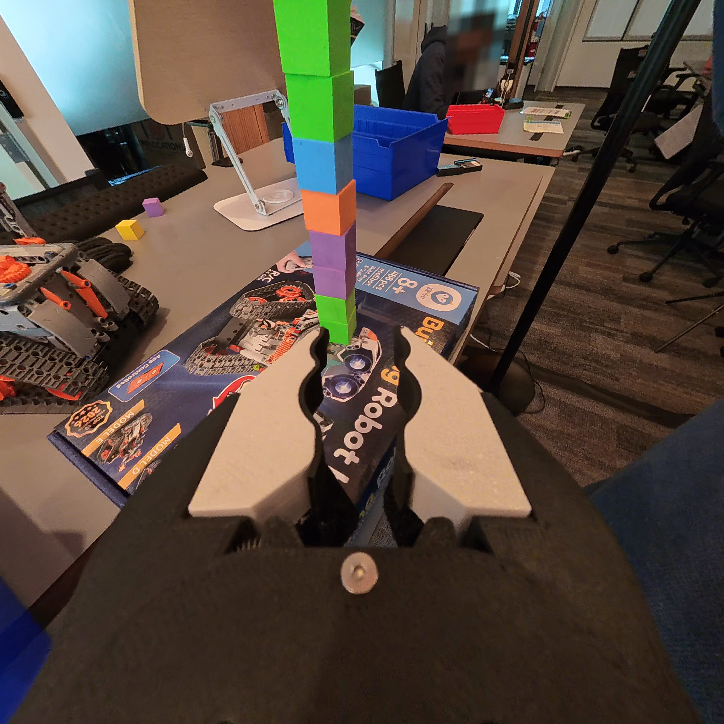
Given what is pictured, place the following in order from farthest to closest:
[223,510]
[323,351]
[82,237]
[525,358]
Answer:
1. [525,358]
2. [82,237]
3. [323,351]
4. [223,510]

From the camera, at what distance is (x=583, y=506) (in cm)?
6.2

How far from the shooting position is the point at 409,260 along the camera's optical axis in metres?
0.463

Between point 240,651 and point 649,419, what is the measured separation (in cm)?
200.5

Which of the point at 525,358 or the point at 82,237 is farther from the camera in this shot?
the point at 525,358

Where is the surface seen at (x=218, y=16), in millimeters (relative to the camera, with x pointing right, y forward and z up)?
(-172, 366, 417)

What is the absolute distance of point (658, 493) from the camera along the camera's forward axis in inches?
5.13

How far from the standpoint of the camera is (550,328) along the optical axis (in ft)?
6.208

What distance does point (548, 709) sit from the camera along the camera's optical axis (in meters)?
0.037

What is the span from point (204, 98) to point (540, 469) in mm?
633

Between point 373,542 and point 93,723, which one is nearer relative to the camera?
point 93,723

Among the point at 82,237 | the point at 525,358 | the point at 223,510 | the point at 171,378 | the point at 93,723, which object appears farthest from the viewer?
the point at 525,358

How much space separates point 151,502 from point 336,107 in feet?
0.582

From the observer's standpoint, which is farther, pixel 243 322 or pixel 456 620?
pixel 243 322

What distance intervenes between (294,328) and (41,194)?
1.102 m

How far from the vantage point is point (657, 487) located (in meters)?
0.133

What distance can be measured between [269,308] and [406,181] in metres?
0.472

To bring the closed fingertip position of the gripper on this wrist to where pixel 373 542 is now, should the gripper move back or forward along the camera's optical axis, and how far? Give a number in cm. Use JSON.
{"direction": "forward", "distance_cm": 61.1}

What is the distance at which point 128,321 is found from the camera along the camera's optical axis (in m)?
0.341

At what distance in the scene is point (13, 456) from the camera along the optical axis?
272 mm

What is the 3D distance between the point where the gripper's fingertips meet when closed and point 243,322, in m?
0.181

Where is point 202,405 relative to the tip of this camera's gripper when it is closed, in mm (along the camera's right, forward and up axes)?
(-121, 79, -48)

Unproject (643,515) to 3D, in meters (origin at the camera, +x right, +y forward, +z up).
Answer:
(0.122, 0.132, -0.066)

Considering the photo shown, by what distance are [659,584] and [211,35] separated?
633mm

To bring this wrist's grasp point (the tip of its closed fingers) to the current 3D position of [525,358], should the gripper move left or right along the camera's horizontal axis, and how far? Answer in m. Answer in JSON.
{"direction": "right", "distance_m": 0.925}

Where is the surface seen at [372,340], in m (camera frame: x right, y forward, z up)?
(0.010, 0.273, 0.019)

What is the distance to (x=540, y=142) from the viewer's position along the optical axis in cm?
164.9
